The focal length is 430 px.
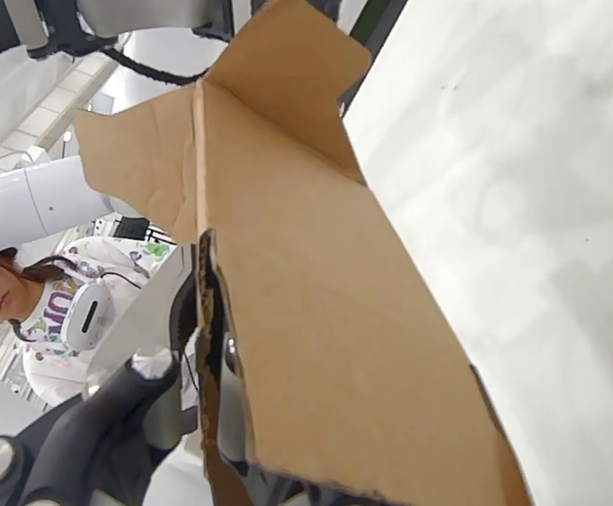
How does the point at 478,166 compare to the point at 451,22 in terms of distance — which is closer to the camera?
the point at 478,166

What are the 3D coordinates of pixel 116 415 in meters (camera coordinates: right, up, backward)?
(-0.033, -0.029, -0.070)

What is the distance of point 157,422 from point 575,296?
230 millimetres

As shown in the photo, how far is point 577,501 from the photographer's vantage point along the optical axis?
8.10 inches

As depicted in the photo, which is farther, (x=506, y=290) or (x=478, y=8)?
(x=478, y=8)

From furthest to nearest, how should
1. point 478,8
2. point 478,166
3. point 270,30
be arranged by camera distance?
point 478,8 > point 478,166 > point 270,30

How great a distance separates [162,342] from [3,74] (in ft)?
21.210

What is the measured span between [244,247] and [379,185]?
40.0 centimetres

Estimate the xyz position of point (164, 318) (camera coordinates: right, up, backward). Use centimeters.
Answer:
(-3.3, -1.5, -9.5)

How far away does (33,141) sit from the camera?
5083 mm

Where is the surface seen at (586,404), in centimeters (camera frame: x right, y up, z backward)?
(13.0, -7.0, -21.6)

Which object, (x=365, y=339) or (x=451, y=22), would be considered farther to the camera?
(x=451, y=22)

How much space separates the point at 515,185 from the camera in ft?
0.963

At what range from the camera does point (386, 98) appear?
0.503 metres

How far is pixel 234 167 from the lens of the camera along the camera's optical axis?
0.101 meters

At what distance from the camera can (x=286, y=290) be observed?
82 millimetres

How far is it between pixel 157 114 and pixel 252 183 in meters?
0.058

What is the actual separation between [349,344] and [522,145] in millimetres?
266

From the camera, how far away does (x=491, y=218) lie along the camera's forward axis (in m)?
0.307

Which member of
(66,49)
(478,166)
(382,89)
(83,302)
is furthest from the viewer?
(83,302)

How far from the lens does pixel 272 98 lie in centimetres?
13.1

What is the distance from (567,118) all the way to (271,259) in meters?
0.256

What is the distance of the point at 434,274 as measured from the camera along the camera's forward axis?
0.347 meters
